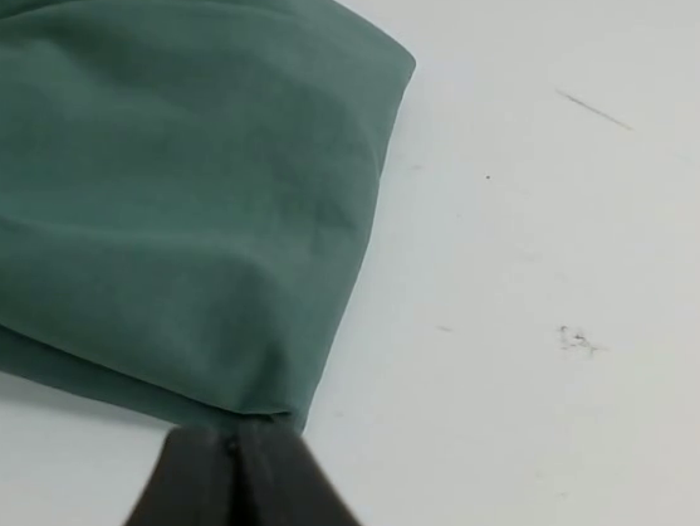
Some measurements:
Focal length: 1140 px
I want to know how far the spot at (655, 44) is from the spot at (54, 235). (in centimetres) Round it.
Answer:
About 34 centimetres
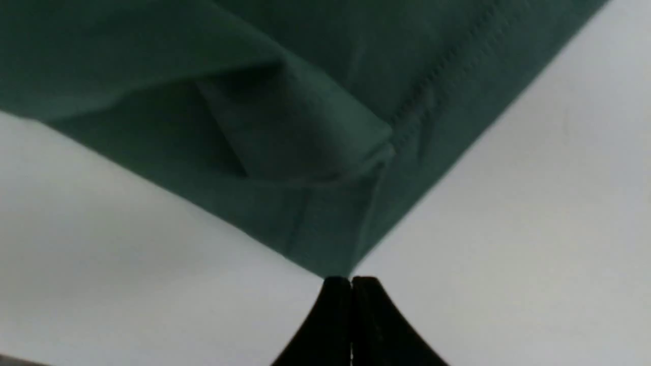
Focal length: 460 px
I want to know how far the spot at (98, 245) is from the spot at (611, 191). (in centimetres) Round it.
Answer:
About 19 centimetres
